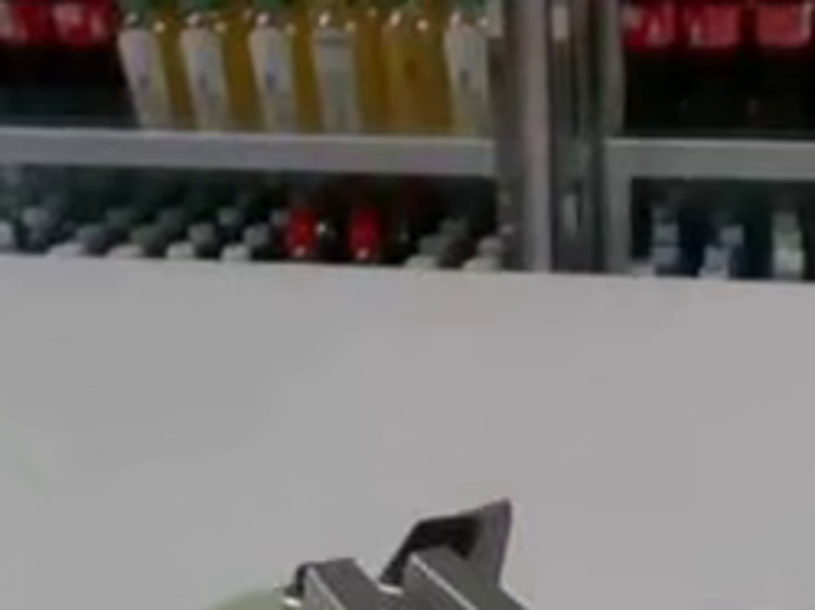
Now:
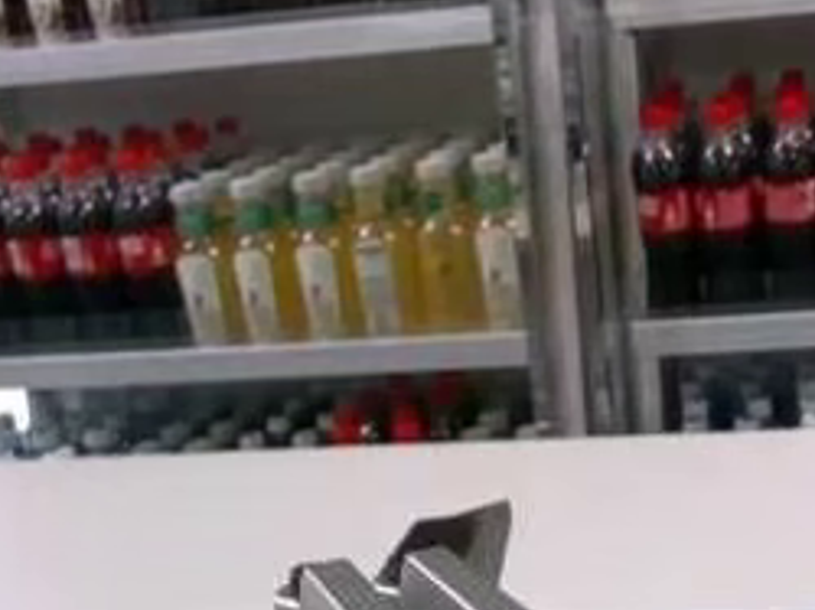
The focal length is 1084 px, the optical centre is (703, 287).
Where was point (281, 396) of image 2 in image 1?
[234, 187]
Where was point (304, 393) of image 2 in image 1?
[258, 185]
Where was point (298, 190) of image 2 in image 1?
out of view
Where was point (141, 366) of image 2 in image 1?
[83, 146]
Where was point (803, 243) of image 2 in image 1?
[793, 70]
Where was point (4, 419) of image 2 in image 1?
out of view
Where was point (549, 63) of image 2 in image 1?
out of view
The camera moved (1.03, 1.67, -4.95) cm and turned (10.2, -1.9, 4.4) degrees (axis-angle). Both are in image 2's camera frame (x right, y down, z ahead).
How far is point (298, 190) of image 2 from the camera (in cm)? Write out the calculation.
Match in image 1: out of view, so can't triangulate
Depth by eye ≈ 122.7 cm
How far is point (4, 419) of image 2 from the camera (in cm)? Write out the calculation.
Match in image 1: out of view, so can't triangulate
Depth by eye ≈ 153.8 cm
